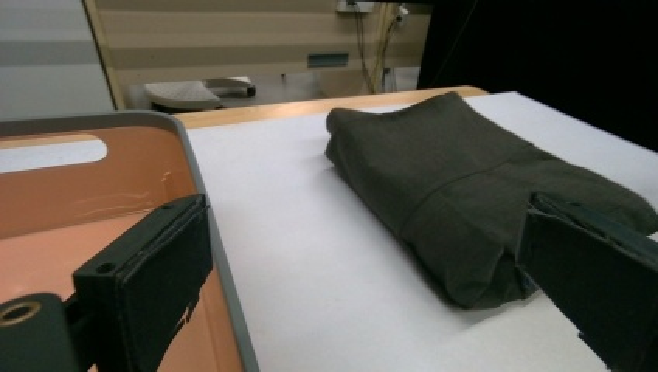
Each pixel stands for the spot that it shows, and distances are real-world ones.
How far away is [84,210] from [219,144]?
0.159 m

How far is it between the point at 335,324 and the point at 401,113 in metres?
0.224

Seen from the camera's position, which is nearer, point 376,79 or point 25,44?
point 25,44

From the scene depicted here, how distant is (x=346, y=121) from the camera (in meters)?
0.334

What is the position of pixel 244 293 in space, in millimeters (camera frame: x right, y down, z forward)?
(-59, 74, 232)

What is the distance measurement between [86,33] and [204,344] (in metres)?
1.297

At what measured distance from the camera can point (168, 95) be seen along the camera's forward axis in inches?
67.96

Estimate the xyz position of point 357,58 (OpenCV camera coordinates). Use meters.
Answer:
(0.138, -0.626, 1.642)

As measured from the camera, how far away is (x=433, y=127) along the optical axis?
33.9 centimetres

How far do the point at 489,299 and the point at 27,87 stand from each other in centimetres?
146.4

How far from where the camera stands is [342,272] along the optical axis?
0.255 meters

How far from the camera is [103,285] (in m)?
0.060

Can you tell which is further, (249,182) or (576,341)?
(249,182)

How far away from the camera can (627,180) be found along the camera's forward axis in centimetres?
40.7

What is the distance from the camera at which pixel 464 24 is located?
1341mm

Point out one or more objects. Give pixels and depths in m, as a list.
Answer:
- garment (466, 186): 0.269 m
- bin (86, 192): 0.259 m

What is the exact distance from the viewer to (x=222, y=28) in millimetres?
1311

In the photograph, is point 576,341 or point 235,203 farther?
point 235,203
